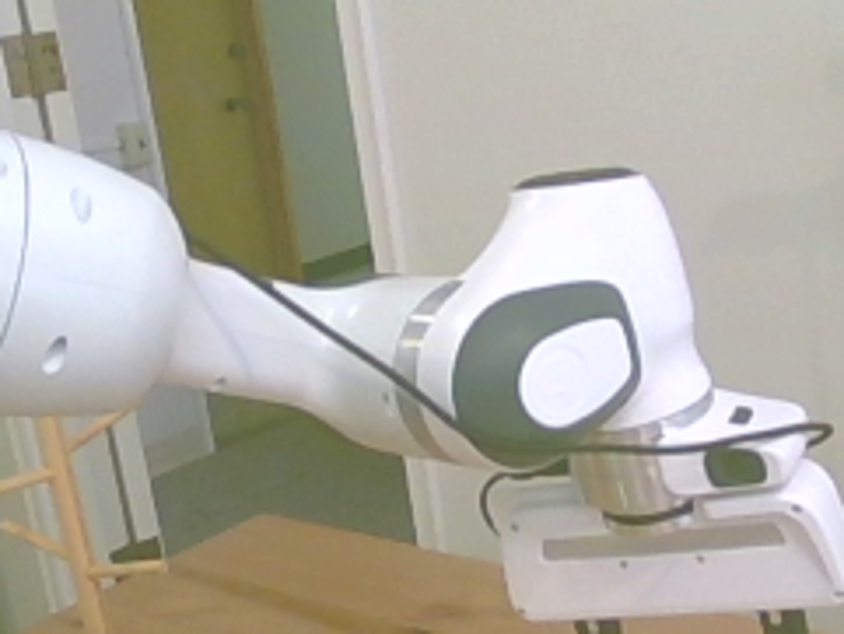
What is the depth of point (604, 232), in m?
0.681
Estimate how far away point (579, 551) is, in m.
0.781
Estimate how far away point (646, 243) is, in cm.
69.2
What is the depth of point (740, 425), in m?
0.722
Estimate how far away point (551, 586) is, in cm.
79.3
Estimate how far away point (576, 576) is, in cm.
78.4
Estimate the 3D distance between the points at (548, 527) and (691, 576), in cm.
8.4
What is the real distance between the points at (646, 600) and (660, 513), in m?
0.062
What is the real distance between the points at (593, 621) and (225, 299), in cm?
29.2
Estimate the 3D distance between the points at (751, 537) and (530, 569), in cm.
13.2
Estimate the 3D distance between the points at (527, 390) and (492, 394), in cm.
1.7
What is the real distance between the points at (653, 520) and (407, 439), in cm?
14.5
